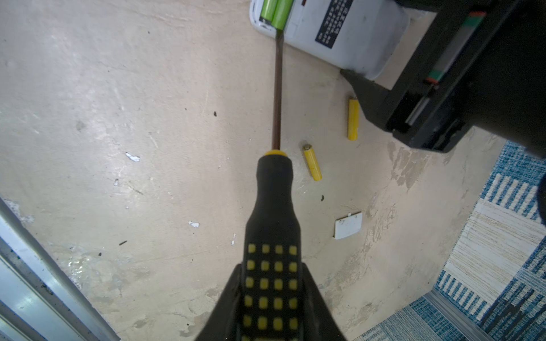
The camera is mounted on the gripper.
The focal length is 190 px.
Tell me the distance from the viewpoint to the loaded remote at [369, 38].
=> 0.160 m
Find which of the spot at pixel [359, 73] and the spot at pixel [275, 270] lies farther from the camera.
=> the spot at pixel [359, 73]
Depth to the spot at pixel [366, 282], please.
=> 0.405 m
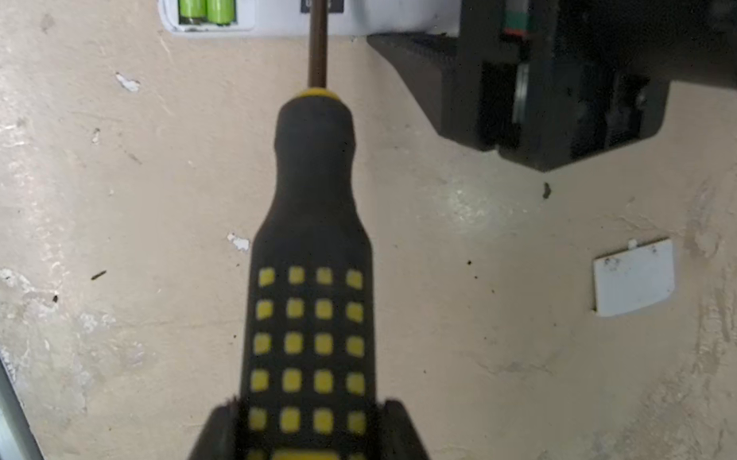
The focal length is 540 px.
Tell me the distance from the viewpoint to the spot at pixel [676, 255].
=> 0.331 m
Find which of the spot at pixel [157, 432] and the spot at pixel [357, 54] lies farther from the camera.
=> the spot at pixel [157, 432]
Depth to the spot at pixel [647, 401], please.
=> 0.370 m
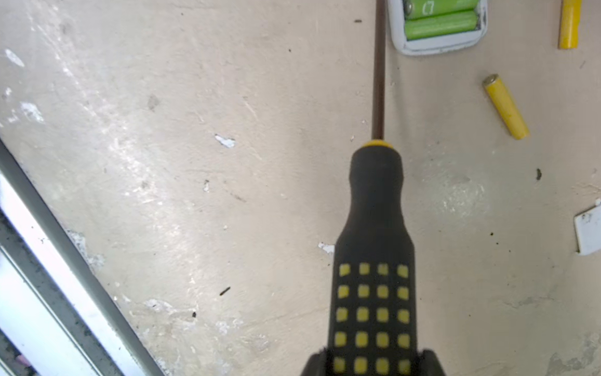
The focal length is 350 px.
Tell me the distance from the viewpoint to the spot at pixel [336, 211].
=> 0.207 m
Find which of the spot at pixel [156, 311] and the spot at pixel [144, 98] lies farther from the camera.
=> the spot at pixel [156, 311]
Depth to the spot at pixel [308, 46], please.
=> 0.182 m
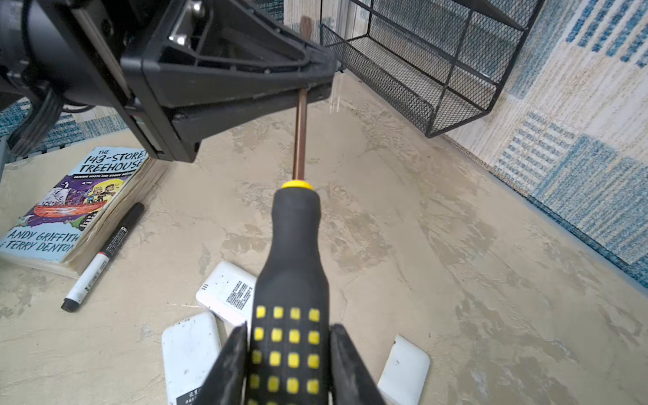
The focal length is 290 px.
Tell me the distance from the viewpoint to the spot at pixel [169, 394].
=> 0.261 m
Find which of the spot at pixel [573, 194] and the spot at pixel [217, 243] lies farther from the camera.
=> the spot at pixel [573, 194]
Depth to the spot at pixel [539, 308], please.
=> 0.375 m
